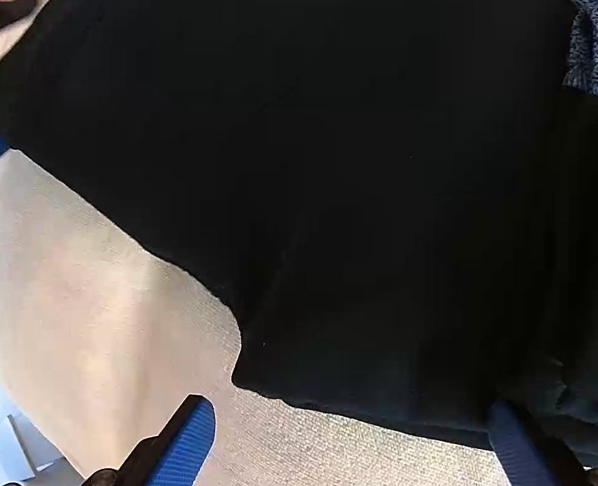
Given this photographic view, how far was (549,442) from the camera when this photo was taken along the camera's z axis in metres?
0.07

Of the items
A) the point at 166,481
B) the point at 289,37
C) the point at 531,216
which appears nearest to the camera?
the point at 166,481

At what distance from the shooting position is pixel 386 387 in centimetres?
11.5

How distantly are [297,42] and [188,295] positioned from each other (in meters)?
0.12

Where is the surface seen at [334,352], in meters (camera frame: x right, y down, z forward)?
(0.012, 0.036, 0.122)

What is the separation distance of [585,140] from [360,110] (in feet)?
0.26

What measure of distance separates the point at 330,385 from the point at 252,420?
2.06 inches

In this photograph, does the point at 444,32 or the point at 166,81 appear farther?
the point at 166,81

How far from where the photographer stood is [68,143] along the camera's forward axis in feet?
0.60

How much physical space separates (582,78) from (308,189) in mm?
108

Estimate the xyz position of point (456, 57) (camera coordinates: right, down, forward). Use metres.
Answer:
(0.054, -0.070, 0.119)

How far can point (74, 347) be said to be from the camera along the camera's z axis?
20.7cm

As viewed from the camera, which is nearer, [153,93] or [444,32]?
[444,32]

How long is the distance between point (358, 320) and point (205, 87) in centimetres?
12.0

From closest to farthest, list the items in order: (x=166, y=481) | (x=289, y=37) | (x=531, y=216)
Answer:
(x=166, y=481), (x=531, y=216), (x=289, y=37)

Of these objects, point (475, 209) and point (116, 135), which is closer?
point (475, 209)

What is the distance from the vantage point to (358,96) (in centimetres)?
13.5

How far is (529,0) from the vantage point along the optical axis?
10.9cm

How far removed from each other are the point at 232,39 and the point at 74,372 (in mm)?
214

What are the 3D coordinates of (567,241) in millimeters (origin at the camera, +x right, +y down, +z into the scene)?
(76, -3, 90)

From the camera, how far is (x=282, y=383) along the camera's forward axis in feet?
0.41

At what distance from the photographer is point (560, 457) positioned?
61mm

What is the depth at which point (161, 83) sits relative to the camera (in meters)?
0.17
